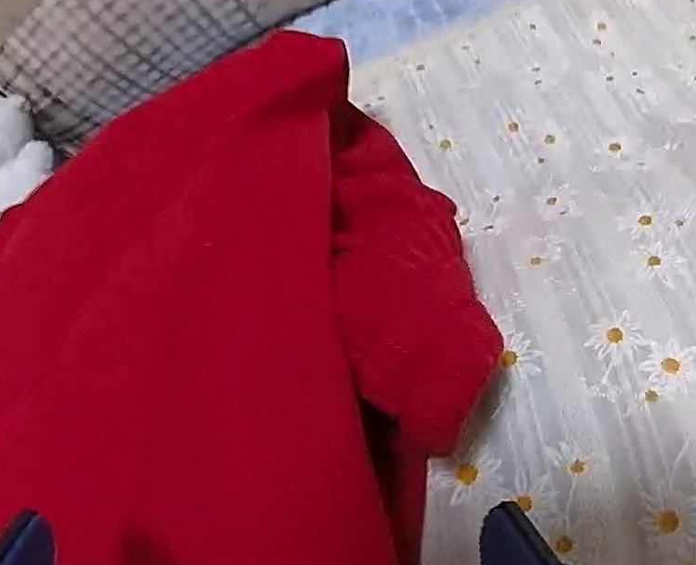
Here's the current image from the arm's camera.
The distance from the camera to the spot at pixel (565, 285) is 162 mm.
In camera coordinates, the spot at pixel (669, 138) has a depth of 175 mm.
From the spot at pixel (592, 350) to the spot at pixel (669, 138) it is 91 mm.
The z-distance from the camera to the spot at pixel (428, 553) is 130 mm.
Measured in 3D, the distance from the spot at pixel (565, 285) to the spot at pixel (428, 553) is 87 mm.
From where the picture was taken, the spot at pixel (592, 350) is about 145 mm away.
